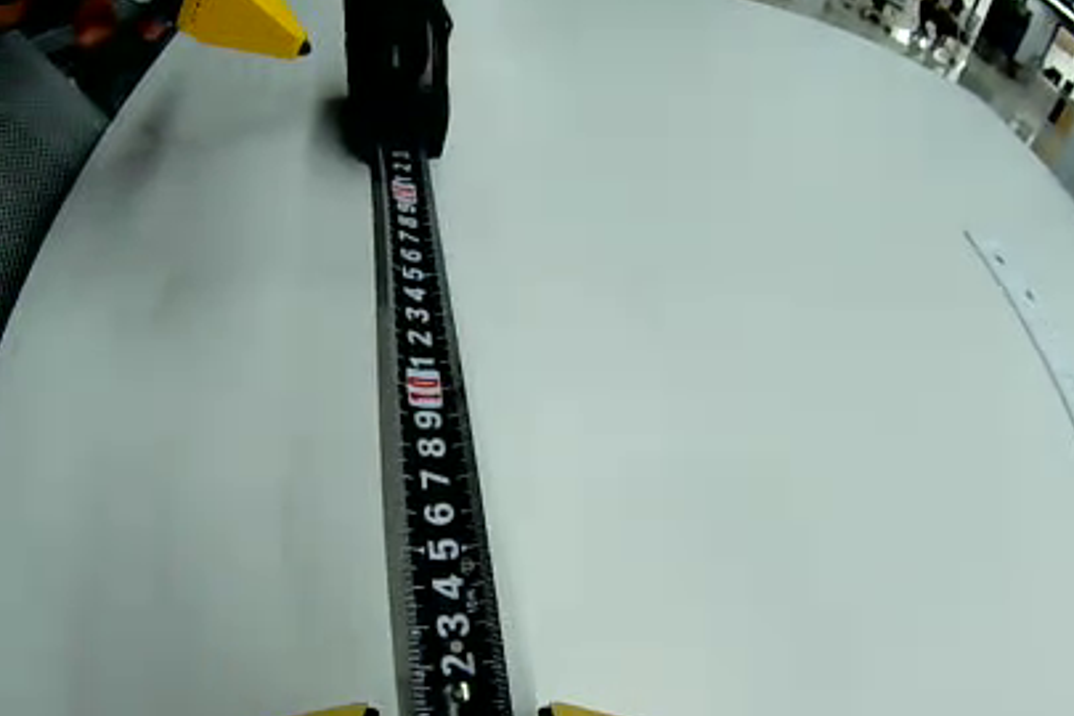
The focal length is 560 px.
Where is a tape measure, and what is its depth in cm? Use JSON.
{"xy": [446, 632], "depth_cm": 13.8}
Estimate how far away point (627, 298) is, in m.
0.202
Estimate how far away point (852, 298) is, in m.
0.209
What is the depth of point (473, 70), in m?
0.282
